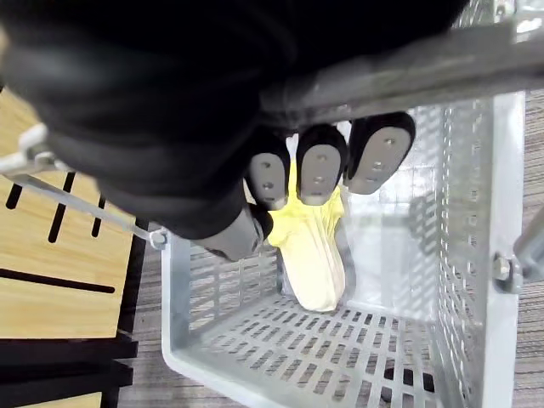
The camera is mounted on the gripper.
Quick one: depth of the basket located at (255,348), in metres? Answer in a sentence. In this image, the depth of the basket located at (255,348) is roughly 0.238 m.
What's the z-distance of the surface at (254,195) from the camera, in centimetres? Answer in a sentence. The surface at (254,195) appears at a camera distance of 10.7 cm.
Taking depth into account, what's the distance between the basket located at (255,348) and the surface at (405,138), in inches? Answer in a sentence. Measured in 3D, the distance from the basket located at (255,348) to the surface at (405,138) is 8.8 in.
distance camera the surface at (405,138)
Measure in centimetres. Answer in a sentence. The depth of the surface at (405,138) is 7.9 cm.
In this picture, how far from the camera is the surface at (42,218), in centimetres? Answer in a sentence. The estimated depth of the surface at (42,218) from the camera is 58.8 cm.
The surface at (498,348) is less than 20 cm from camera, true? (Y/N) Y
